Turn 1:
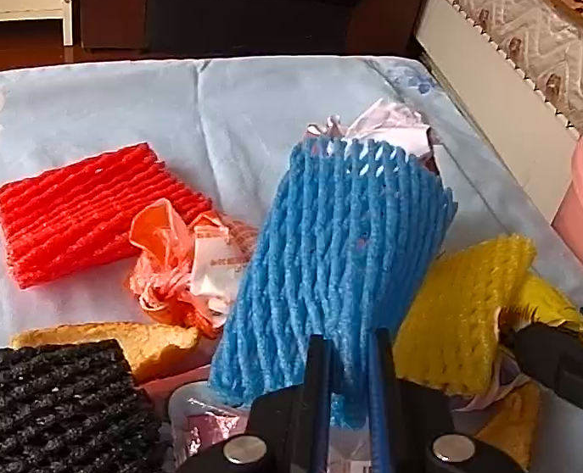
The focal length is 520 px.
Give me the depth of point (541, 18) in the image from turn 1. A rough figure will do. 85 cm
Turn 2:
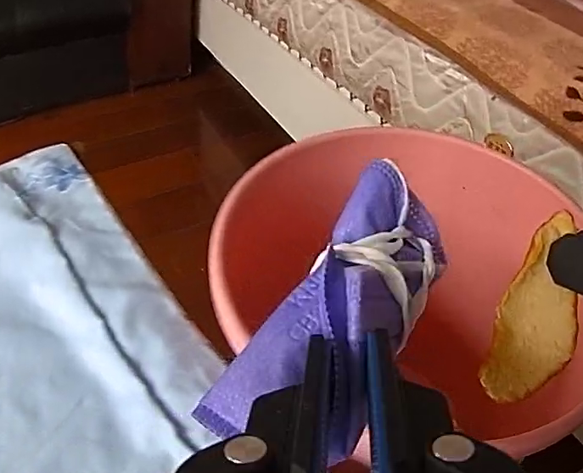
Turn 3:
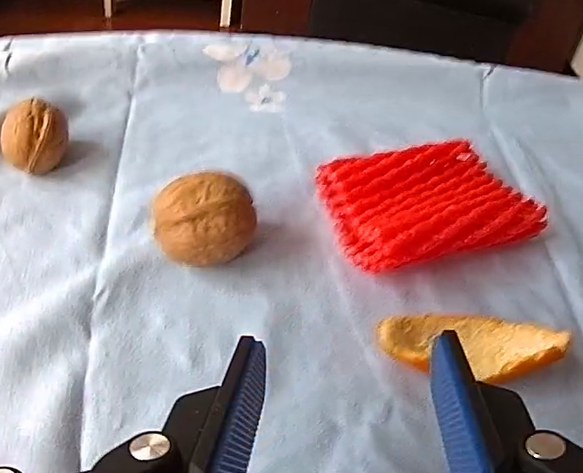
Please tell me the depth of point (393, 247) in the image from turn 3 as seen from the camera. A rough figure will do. 19 cm
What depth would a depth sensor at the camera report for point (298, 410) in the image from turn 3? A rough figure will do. 17 cm
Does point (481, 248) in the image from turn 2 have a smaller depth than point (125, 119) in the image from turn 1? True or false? false
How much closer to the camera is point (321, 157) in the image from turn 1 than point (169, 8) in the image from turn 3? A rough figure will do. 127 cm
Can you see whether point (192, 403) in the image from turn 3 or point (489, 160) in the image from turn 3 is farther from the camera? point (489, 160) in the image from turn 3
